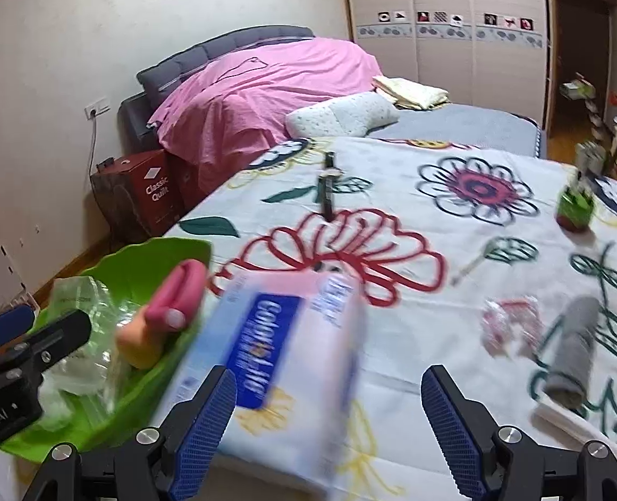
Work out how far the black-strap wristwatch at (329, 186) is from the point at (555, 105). roughly 146.3 in
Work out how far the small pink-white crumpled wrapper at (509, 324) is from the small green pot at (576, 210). roughly 7.0 in
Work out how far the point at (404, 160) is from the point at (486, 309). roughly 10.8 in
